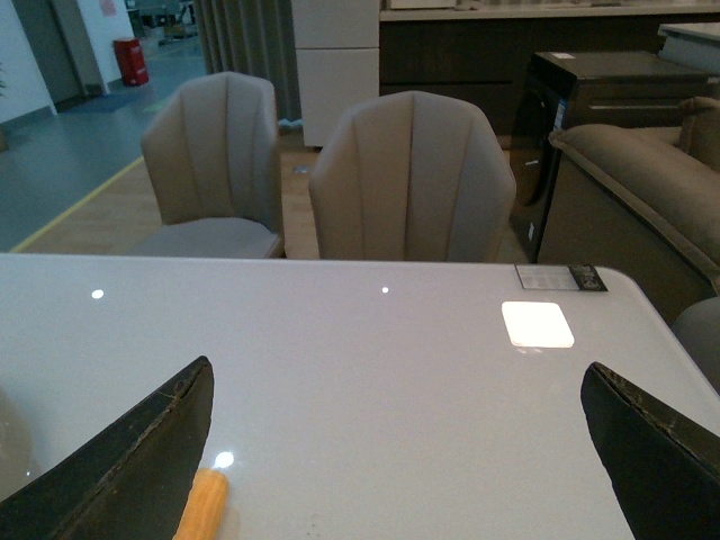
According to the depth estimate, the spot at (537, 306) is 72cm from the camera.
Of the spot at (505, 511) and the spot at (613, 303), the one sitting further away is the spot at (613, 303).
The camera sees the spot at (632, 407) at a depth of 8cm.
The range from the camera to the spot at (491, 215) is 92cm.
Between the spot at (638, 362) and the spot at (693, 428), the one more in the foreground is the spot at (693, 428).
